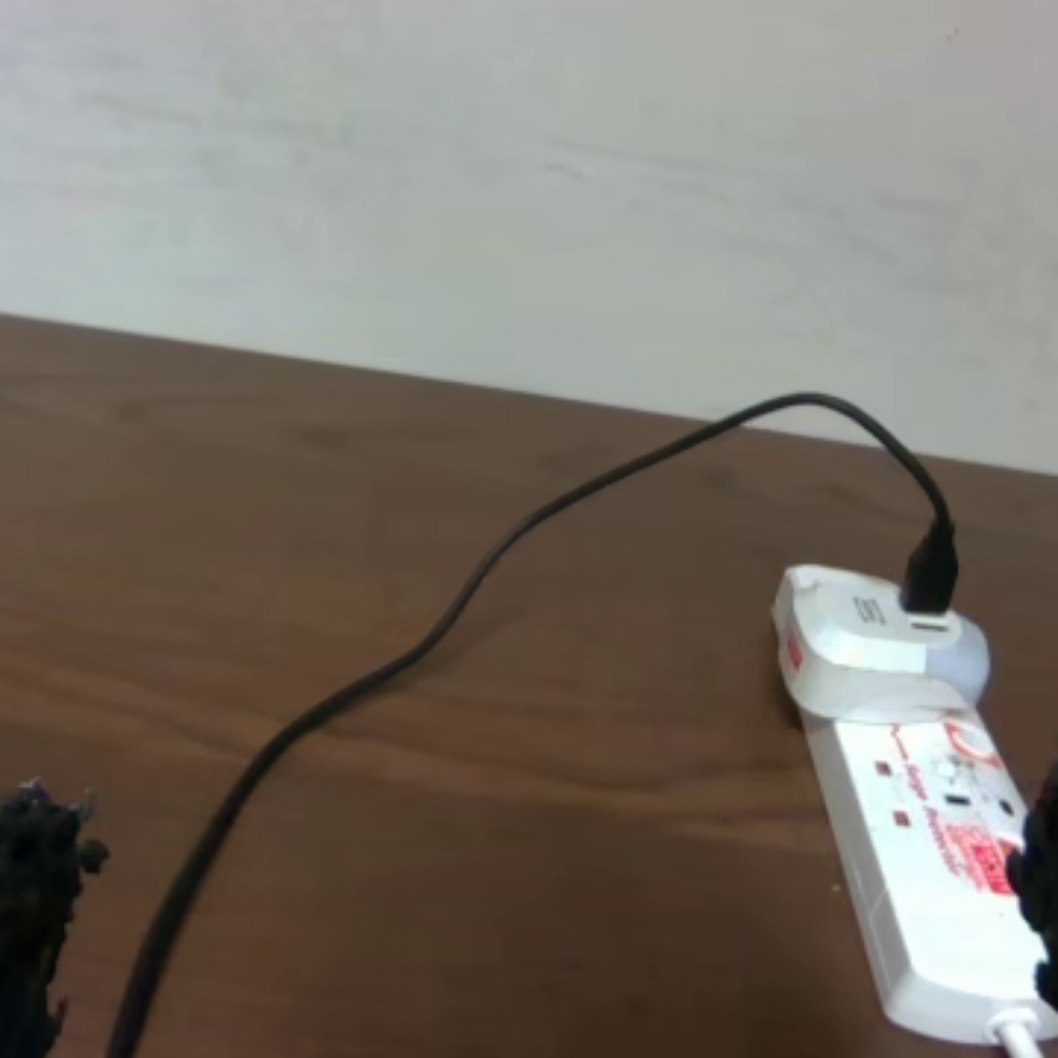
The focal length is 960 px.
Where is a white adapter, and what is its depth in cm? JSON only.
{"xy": [883, 665], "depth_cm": 32.7}
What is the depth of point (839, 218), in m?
0.552
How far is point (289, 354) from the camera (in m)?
0.621
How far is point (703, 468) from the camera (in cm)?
54.6
